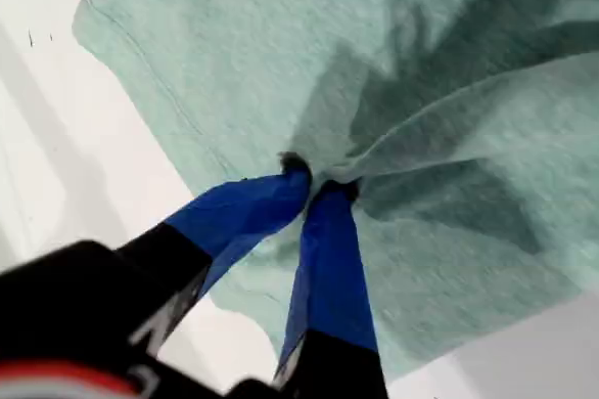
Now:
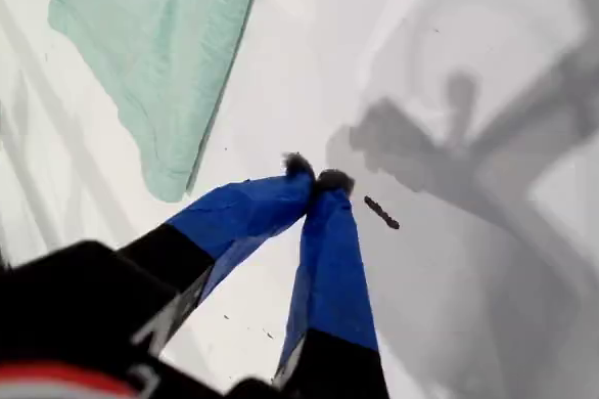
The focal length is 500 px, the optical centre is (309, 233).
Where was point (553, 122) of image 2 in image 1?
out of view
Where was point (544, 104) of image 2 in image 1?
out of view
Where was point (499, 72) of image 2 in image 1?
out of view
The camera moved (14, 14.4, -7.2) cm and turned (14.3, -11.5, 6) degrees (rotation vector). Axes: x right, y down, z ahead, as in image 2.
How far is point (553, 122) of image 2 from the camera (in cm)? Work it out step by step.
Same point in image 1: out of view, so can't triangulate
Depth by eye ≈ 11.1 cm
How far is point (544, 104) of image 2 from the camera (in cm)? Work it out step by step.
Same point in image 1: out of view, so can't triangulate
Depth by eye ≈ 11.1 cm
